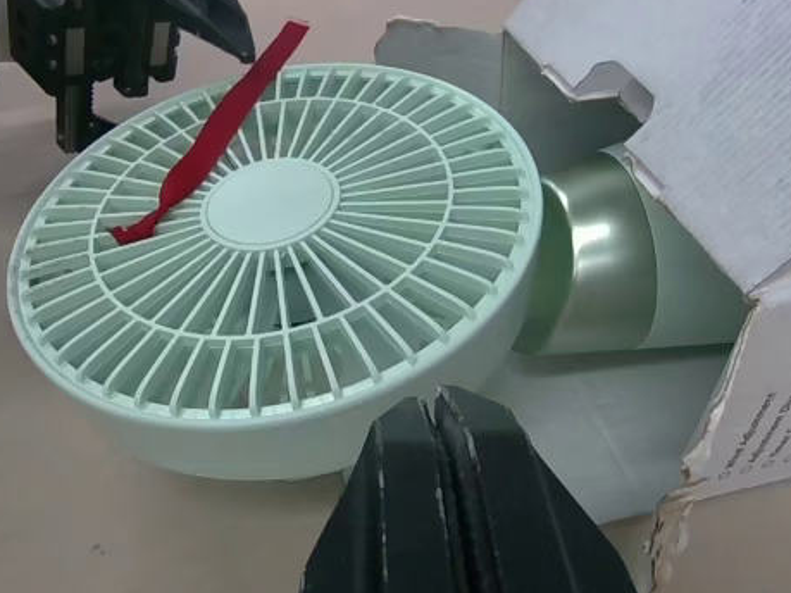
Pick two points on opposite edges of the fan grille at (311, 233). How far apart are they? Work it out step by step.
Physical size ~ 12.7 cm
Edge pixels: (11, 306), (537, 180)
Size in pixels = sqrt((537 - 11)**2 + (306 - 180)**2) = 541 px
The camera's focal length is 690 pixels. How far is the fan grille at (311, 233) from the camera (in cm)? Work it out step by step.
Depth = focal length * physical size / size in pixels = 690 * 12.7 / 541 = 16.2 cm
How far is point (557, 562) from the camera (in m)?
0.062
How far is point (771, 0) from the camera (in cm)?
13.4
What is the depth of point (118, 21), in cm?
25.3
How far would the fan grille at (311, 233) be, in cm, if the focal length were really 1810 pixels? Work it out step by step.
Depth = focal length * physical size / size in pixels = 1810 * 12.7 / 541 = 42.5 cm
